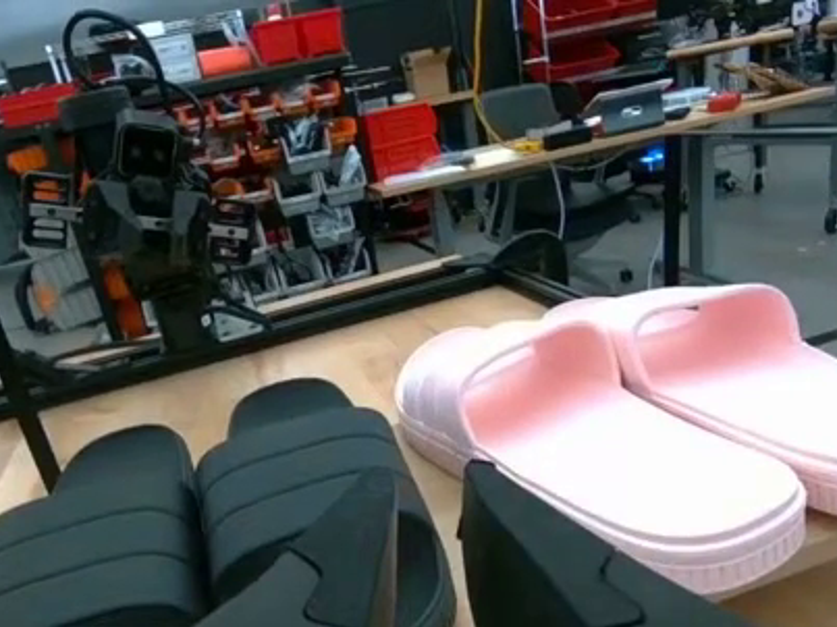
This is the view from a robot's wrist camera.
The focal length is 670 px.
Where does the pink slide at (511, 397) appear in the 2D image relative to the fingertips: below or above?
above

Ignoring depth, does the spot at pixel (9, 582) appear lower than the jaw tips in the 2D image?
yes

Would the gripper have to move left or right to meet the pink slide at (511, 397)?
right

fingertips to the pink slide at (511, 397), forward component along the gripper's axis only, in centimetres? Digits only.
22.8

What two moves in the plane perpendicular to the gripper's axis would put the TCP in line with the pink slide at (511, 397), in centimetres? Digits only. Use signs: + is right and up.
[6.9, -7.7]

